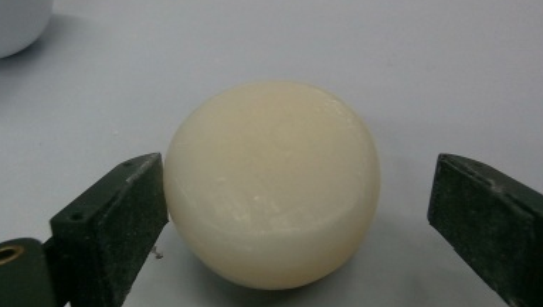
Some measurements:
**Question:** I'd like to know which is nearer the camera: the spot at pixel column 538, row 294 or the spot at pixel column 26, row 31. Answer in a sentence.
**Answer:** It looks like the spot at pixel column 538, row 294 is nearer.

**Question:** Of the spot at pixel column 177, row 269 and the spot at pixel column 73, row 143, which sits deeper in the scene? Answer in a sentence.
**Answer:** The spot at pixel column 73, row 143, it's more distant.

**Question:** Give the depth of the spot at pixel column 339, row 143 relative to the camera. Tell me briefly.
**Answer:** Around 91 millimetres.

**Question:** Tell me the distance between the camera and the spot at pixel column 416, row 20. Tell me briefly.
**Answer:** 174 millimetres from the camera.

**Question:** Looking at this photo, what's the depth of the spot at pixel column 539, row 9? Answer in a sentence.
**Answer:** I'd estimate 171 millimetres.

**Question:** Measure the straight-line distance from the spot at pixel column 416, row 20 to the spot at pixel column 26, row 31. Answer in a sentence.
**Answer:** It's about 214 millimetres.

**Question:** Give me the direct distance from the spot at pixel column 177, row 269 to the spot at pixel column 538, row 294. Answer in a sentence.
**Answer:** That's roughly 97 millimetres.

